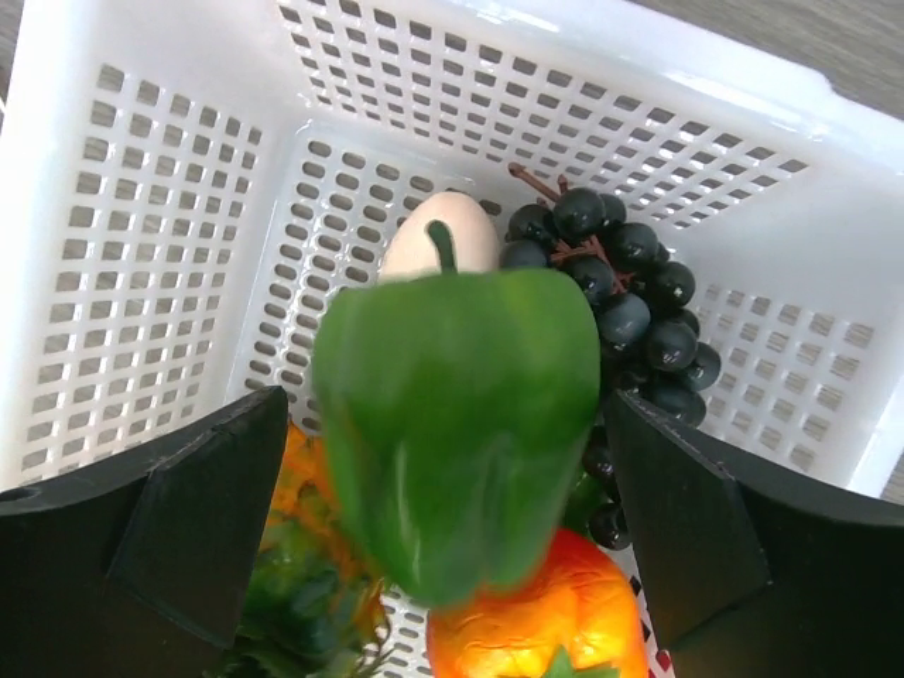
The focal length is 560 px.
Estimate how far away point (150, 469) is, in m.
0.088
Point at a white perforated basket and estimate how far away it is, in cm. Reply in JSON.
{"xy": [215, 163], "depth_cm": 21.6}
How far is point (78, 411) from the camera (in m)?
0.194
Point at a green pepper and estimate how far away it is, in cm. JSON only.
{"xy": [456, 380], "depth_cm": 13.7}
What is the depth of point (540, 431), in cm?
14.3
